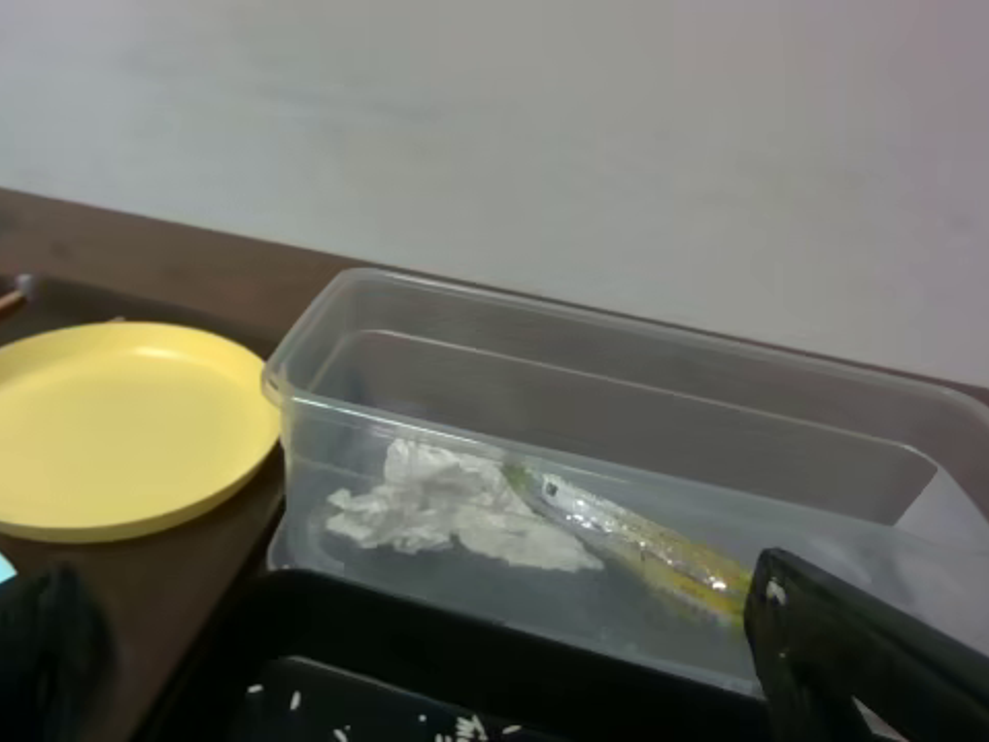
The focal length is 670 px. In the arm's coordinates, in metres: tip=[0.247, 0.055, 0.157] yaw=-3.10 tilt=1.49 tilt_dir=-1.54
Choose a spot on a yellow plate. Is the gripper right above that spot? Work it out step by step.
Yellow plate: at (87, 440)
Where the gripper would land: below the picture
Gap right in the picture ≈ -0.159 m
Gap up in the picture ≈ 0.228 m
Picture right, in the arm's axes = (cos(yaw), sin(yaw)) = (cos(-3.10), sin(-3.10)) = (-0.999, -0.042)
Picture up, in the arm's axes = (-sin(yaw), cos(yaw)) = (0.042, -0.999)
Move = gap right · picture right + gap up · picture up = -0.159 · (-0.999, -0.042) + 0.228 · (0.042, -0.999) = (0.168, -0.221) m
Target = tip + move = (0.247, 0.055) + (0.168, -0.221) = (0.415, -0.166) m
Length of the move = √(0.168² + (-0.221)²) = 0.278 m
Lined up (within 0.02 m)? 0.278 ≥ 0.02, so no
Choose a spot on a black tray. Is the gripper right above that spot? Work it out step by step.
Black tray: at (384, 660)
Where the gripper would land: below the picture
Gap right in the picture ≈ 0.005 m
Gap up in the picture ≈ 0.105 m
Picture right, in the arm's axes = (cos(yaw), sin(yaw)) = (cos(-3.10), sin(-3.10)) = (-0.999, -0.042)
Picture up, in the arm's axes = (-sin(yaw), cos(yaw)) = (0.042, -0.999)
Move = gap right · picture right + gap up · picture up = 0.005 · (-0.999, -0.042) + 0.105 · (0.042, -0.999) = (-0.001, -0.105) m
Target = tip + move = (0.247, 0.055) + (-0.001, -0.105) = (0.246, -0.050) m
Length of the move = √((-0.001)² + (-0.105)²) = 0.105 m
Lined up (within 0.02 m)? 0.105 ≥ 0.02, so no
